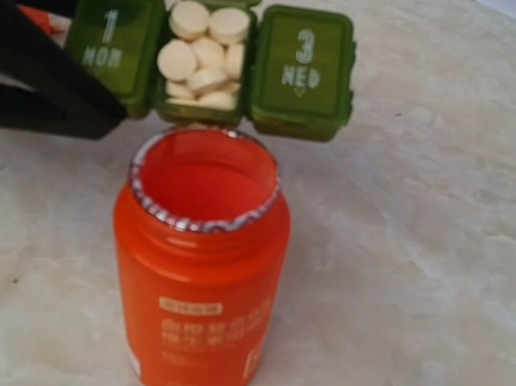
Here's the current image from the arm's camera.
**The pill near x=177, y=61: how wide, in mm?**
That'd be about 11 mm.

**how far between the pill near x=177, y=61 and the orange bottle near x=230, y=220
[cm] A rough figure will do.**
Roughly 5 cm.

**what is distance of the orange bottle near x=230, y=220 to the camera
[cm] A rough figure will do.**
Estimated at 15 cm.

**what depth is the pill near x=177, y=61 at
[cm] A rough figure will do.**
Approximately 16 cm.

